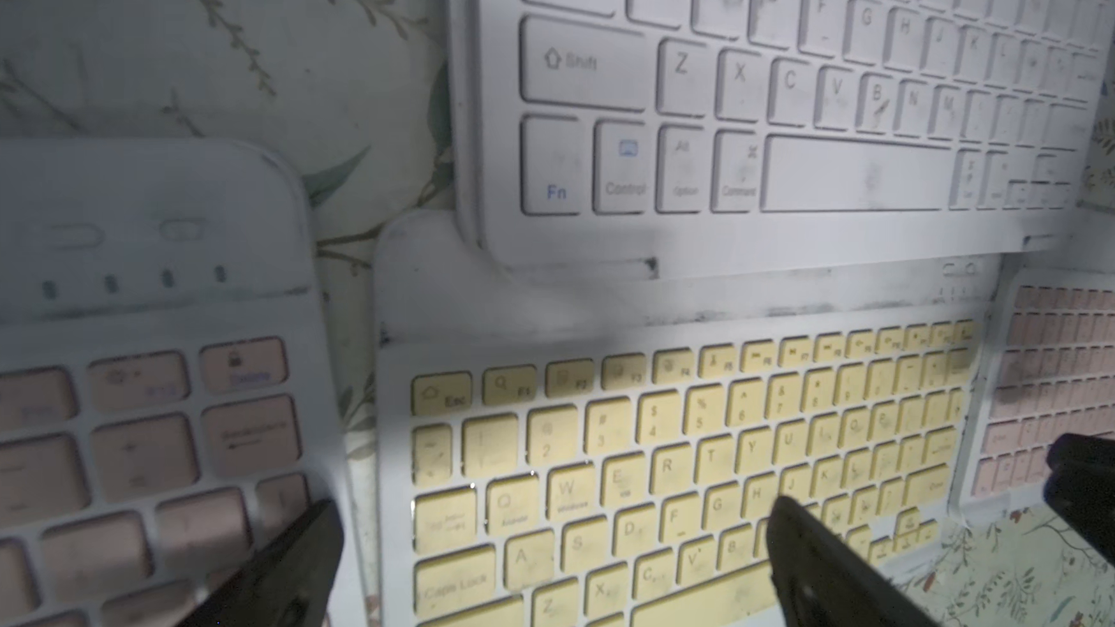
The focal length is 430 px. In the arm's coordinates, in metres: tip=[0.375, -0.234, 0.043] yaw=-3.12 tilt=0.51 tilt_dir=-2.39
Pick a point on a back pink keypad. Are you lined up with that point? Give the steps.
Back pink keypad: at (120, 467)
Spot straight below the gripper: (517, 461)
Error right in the image ≈ -0.083 m
Error up in the image ≈ 0.017 m
Image right, in the arm's axes = (cos(yaw), sin(yaw)) = (cos(-3.12), sin(-3.12)) = (-1.000, -0.022)
Image up, in the arm's axes = (-sin(yaw), cos(yaw)) = (0.022, -1.000)
Move = error right × image right + error up × image up = -0.083 × (-1.000, -0.022) + 0.017 × (0.022, -1.000) = (0.083, -0.015) m
Target = tip + move = (0.375, -0.234) + (0.083, -0.015) = (0.458, -0.249) m
Distance to move = √(0.083² + (-0.015)²) = 0.084 m
Lined up (within 0.02 m)? 0.084 ≥ 0.02, so no
